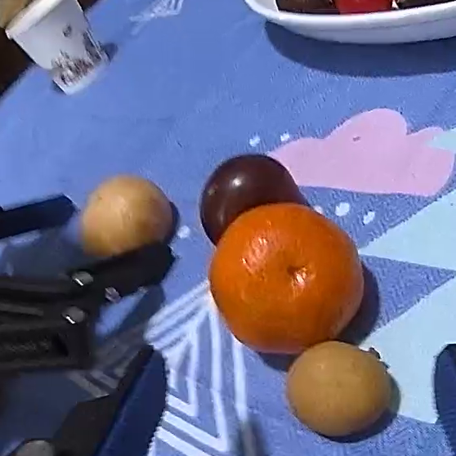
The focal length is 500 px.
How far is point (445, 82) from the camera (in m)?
0.222
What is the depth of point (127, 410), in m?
0.090
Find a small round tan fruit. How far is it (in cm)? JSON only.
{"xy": [337, 385], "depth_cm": 13.0}
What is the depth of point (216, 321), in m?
0.191
